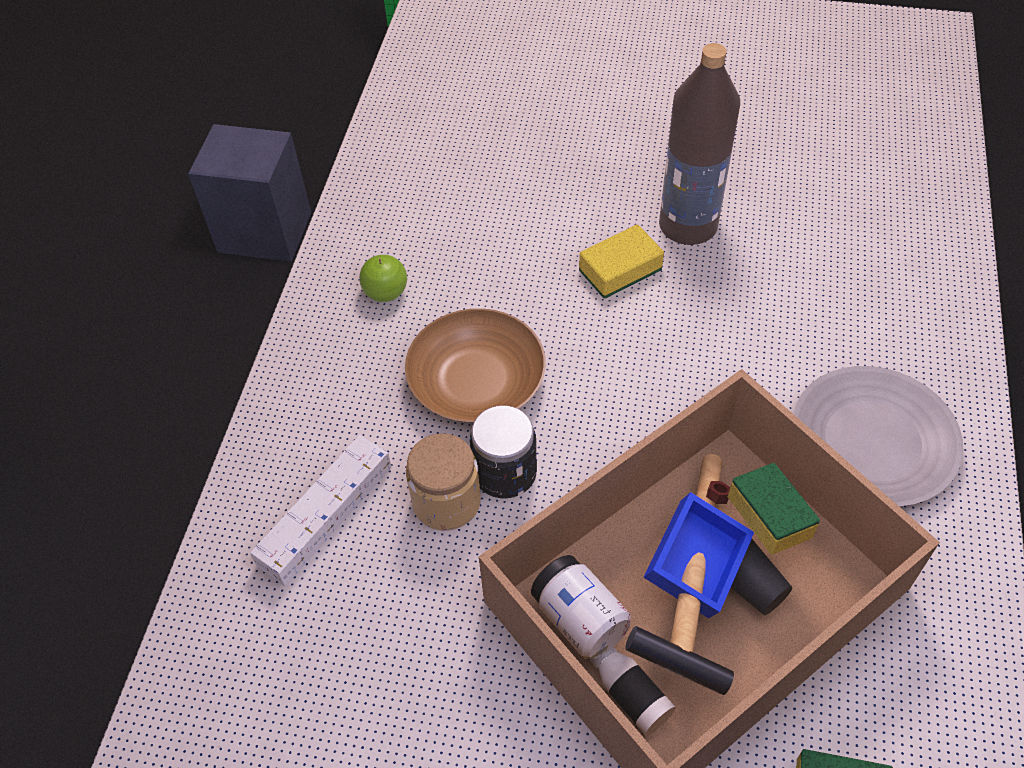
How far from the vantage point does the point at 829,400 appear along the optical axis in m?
1.406

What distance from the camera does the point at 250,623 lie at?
126.0cm

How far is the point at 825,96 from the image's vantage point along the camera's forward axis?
5.790ft

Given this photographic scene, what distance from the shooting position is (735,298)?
152.3 cm

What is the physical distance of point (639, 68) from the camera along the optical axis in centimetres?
181.9

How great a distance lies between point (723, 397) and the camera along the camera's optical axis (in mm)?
1304

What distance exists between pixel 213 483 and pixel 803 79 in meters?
1.153

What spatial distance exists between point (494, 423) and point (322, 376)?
0.298m

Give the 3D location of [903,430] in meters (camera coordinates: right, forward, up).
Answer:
(0.504, 1.383, -0.060)

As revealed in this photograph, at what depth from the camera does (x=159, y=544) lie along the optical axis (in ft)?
7.139

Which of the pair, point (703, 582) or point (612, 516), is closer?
point (703, 582)

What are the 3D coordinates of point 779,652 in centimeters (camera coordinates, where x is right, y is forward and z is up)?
(30.3, 121.8, -30.4)

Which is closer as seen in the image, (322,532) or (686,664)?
(686,664)

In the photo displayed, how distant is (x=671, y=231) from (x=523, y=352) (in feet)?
1.009

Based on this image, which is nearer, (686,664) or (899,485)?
(686,664)

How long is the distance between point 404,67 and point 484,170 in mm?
292

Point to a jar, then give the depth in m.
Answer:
(443, 482), 1.248 m

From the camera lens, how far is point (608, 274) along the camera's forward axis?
1504 mm

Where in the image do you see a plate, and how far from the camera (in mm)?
(886,429), 1385 mm
